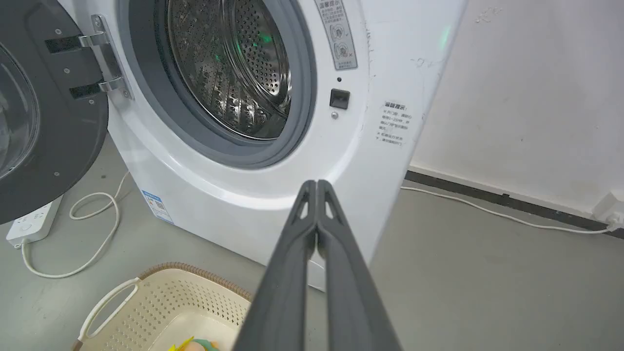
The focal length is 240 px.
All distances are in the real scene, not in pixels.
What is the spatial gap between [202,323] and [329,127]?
1.683ft

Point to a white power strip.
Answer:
[31,222]

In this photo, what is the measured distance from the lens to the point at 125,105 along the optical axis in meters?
0.460

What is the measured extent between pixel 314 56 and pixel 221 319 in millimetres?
551

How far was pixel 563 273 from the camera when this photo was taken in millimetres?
621

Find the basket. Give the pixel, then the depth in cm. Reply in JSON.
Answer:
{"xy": [185, 307], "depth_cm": 52.3}

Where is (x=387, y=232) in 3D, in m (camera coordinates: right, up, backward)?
(0.236, -0.180, -0.726)

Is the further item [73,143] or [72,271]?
[72,271]

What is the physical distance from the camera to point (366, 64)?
0.251 metres

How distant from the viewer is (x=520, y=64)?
23.06 inches

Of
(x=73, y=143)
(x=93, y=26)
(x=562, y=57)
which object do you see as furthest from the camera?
(x=562, y=57)

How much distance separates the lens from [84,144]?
423 mm

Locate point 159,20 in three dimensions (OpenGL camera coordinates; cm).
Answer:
(-26.1, 26.4, -40.3)

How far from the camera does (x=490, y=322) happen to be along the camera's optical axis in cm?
53.4

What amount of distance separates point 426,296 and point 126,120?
0.781 meters

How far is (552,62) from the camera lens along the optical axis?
0.556 m

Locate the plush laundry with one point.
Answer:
[194, 345]

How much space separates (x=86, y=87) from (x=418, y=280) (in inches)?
32.07

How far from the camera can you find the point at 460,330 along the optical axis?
52.3 centimetres

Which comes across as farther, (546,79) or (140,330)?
(546,79)
